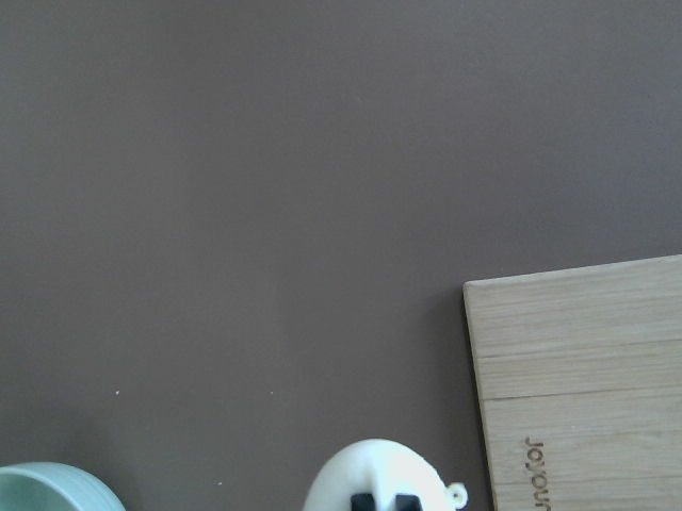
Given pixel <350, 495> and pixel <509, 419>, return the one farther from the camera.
pixel <509, 419>
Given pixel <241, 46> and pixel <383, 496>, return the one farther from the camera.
pixel <241, 46>
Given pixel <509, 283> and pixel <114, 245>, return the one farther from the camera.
pixel <114, 245>
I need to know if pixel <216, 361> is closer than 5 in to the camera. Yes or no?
no
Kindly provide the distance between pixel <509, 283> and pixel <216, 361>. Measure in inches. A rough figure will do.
7
